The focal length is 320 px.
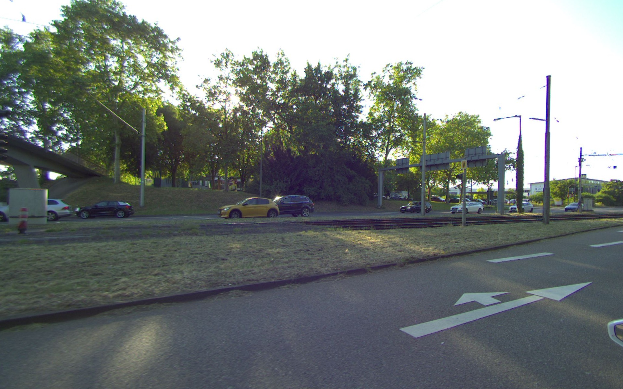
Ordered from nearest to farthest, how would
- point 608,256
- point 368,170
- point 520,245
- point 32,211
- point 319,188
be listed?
point 608,256
point 520,245
point 32,211
point 319,188
point 368,170

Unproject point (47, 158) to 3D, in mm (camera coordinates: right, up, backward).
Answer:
(-26429, 3635, -31719)

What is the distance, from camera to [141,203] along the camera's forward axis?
32.9 metres

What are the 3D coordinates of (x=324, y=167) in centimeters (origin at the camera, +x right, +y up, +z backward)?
(152, 408, -4662)

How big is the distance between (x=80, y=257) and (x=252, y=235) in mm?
4604

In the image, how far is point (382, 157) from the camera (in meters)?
51.2

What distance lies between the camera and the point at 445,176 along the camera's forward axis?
213 ft

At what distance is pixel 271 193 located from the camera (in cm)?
4011

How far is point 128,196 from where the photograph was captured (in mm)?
34493

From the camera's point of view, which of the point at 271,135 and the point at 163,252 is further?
the point at 271,135

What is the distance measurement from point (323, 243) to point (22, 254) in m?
7.04

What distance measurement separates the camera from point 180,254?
7.43 meters

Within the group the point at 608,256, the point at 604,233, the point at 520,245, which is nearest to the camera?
the point at 608,256

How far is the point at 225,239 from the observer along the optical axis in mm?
9485

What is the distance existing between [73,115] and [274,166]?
27.1 metres

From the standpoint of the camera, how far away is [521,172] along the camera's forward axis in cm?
3329

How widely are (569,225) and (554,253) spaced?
9.30 metres

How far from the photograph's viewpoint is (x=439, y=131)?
55886mm

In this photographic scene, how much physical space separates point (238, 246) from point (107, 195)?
32.7m

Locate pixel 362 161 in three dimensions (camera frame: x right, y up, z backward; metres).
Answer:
(8.42, 5.92, -55.72)

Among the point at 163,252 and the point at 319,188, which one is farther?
the point at 319,188

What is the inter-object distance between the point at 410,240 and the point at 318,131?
31125 millimetres

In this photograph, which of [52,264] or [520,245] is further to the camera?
[520,245]
